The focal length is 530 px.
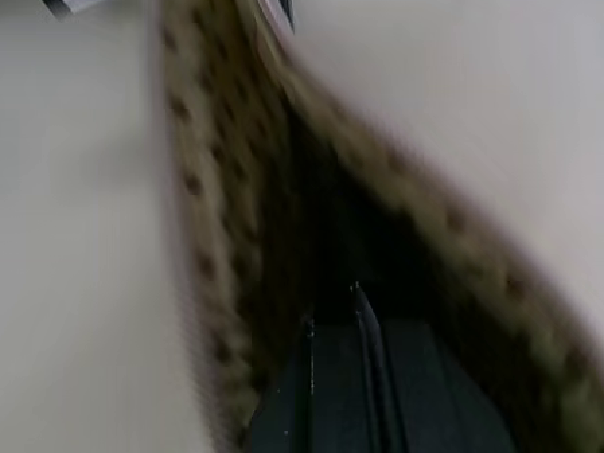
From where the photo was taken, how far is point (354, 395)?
0.217ft

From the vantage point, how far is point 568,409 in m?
0.074

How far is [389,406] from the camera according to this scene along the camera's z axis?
0.211 feet

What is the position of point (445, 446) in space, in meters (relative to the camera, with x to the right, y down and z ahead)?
(0.017, 0.026, 0.060)

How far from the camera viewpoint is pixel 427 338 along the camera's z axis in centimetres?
7.4

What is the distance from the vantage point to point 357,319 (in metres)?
0.079

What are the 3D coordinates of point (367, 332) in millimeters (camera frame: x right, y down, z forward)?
(10, 15, 76)

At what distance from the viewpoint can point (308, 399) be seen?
0.067 meters

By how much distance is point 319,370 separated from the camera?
0.230 ft

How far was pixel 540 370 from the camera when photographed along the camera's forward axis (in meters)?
0.076

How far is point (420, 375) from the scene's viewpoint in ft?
0.223

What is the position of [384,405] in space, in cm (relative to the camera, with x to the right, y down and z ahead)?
(1.0, 2.2, 6.5)
